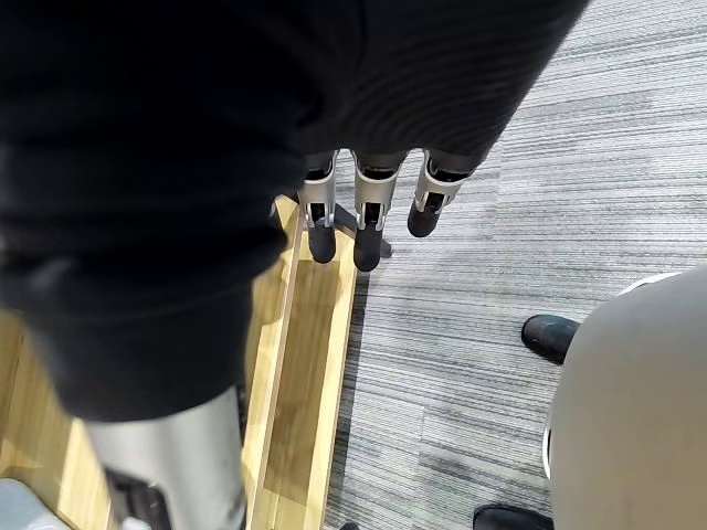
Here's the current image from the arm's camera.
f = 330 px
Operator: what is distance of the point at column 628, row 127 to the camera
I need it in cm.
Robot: 50.4 centimeters.
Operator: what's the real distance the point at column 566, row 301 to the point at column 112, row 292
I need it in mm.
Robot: 592 millimeters.
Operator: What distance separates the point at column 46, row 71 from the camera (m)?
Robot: 0.032 meters.
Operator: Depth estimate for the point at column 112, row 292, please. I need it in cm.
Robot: 4.2 centimeters.
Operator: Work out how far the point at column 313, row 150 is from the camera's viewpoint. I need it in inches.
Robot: 2.7 inches.
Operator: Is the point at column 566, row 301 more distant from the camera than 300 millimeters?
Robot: Yes.
